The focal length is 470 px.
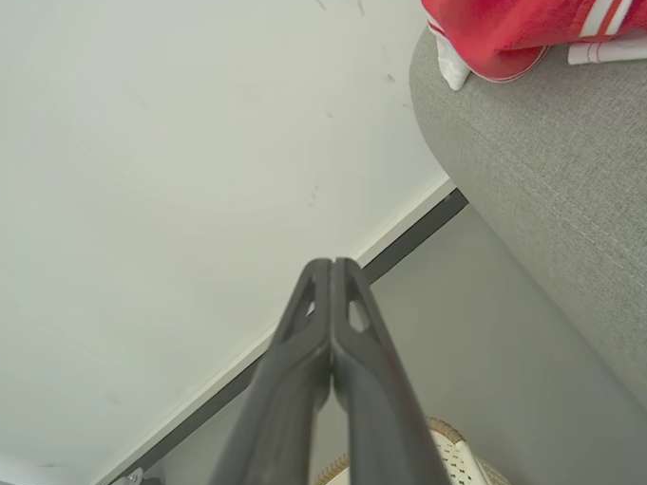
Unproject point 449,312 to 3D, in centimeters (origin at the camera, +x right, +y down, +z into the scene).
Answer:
(18.3, 10.2, 65.6)

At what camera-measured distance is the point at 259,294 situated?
2.543ft

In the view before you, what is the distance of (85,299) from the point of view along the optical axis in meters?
0.735

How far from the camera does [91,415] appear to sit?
88.7 centimetres

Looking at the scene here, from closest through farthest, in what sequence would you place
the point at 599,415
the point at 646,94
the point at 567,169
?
the point at 646,94, the point at 567,169, the point at 599,415

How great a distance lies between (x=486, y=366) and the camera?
570 millimetres

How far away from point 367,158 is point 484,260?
0.726 ft

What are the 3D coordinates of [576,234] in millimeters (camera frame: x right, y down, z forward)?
(130, -4, 229)

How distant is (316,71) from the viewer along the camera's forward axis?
58.5 centimetres

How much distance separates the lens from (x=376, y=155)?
2.162ft

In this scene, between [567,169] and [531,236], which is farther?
[531,236]

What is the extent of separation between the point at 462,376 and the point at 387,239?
244 millimetres

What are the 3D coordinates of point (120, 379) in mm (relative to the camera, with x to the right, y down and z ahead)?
(-370, 250, 843)

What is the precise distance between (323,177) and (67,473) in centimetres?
86.0

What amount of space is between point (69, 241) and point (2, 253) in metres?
0.097

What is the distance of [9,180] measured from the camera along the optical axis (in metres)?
0.614

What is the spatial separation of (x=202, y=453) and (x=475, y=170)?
0.797 m

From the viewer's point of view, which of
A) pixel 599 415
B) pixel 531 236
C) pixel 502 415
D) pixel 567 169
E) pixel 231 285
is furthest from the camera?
pixel 231 285

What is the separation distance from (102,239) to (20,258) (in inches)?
4.82

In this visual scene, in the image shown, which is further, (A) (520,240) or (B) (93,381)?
(B) (93,381)

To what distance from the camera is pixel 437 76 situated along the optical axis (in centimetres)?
38.2

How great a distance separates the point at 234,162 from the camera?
64.0 cm
